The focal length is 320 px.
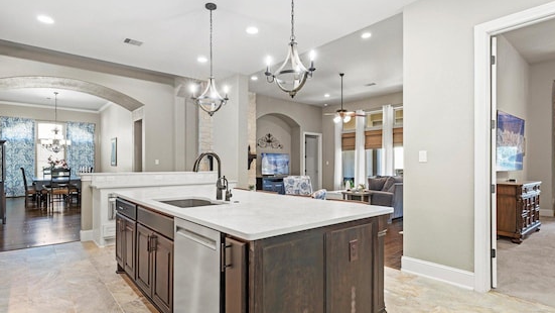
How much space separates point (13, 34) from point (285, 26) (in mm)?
3554

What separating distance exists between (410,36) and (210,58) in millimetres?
3064

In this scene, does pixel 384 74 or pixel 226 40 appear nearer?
pixel 226 40

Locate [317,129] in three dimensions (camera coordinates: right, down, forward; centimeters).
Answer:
(137, -91, 1087)

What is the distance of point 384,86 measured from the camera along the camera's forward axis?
8.07m

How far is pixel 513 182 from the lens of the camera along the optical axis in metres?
4.72

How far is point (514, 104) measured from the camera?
573 cm

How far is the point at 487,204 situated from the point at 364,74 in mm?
4712

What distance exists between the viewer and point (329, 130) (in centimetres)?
1070

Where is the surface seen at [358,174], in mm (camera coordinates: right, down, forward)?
(2496, 550, 9825)

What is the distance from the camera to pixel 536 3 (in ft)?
8.27

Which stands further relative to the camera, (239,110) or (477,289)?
(239,110)

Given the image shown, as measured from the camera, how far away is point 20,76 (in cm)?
503

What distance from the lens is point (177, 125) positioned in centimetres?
687

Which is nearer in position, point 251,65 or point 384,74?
point 251,65

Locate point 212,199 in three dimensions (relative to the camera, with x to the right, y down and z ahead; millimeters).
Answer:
(-551, 360, 2635)

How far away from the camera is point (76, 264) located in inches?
140

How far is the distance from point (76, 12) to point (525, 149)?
7813 millimetres

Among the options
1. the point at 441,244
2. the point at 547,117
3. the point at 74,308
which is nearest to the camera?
the point at 74,308

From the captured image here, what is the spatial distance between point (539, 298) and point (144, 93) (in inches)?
265

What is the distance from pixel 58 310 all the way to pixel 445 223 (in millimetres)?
3412

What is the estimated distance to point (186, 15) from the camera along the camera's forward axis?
367 cm

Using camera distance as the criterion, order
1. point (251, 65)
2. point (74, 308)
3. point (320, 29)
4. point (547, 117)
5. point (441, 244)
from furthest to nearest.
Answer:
point (547, 117) > point (251, 65) > point (320, 29) > point (441, 244) > point (74, 308)
